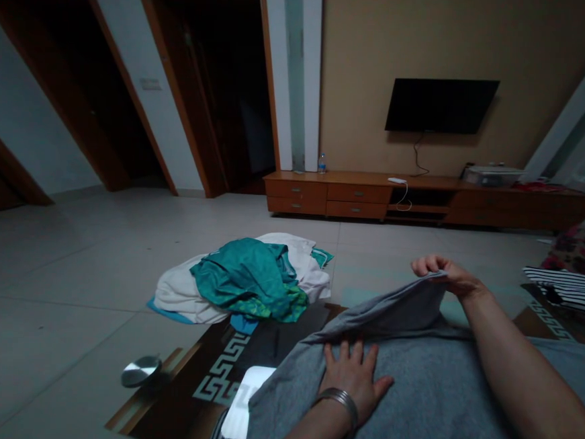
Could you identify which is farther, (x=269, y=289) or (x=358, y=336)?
(x=269, y=289)

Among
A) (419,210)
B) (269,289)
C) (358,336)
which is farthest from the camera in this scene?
(419,210)

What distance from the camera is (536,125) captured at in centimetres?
134.5

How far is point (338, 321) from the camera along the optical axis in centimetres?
37.5

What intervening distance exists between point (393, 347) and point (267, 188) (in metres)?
1.68

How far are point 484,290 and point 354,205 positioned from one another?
4.738ft

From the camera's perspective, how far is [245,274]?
1.697 feet

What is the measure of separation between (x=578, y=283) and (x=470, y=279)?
54.3cm

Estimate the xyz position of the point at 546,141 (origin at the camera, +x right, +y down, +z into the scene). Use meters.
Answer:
(1.994, -0.820, 1.367)

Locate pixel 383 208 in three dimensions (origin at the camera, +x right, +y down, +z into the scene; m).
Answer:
(0.760, -0.119, 1.659)

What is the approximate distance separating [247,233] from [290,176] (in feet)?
2.87

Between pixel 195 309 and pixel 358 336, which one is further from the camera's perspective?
pixel 195 309

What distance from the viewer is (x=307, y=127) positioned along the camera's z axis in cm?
181.8

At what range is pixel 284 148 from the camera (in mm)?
1996

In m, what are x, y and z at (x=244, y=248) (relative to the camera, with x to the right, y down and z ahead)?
(-0.122, 0.103, 0.583)

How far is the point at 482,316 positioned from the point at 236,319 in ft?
1.53

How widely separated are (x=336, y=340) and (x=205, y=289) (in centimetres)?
31.3

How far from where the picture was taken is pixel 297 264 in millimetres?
562

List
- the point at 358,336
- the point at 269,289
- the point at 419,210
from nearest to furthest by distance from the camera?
the point at 358,336
the point at 269,289
the point at 419,210

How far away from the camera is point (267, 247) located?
0.59 metres

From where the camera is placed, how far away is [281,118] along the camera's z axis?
6.010 feet

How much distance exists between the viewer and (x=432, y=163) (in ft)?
5.72
